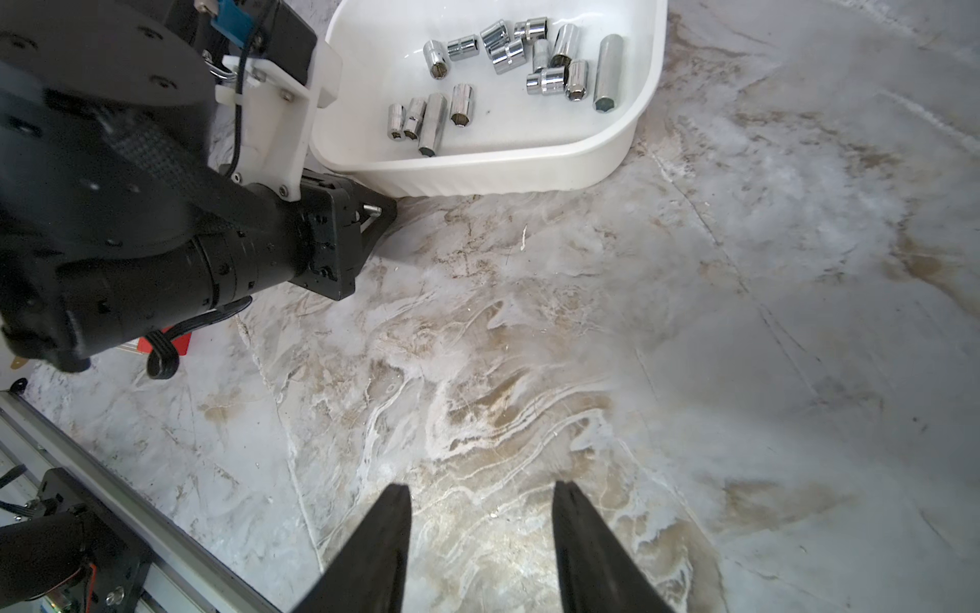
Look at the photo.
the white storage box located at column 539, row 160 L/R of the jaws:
right
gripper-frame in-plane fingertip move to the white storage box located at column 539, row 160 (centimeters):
right 3, up 7
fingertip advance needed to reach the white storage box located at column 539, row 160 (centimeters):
15
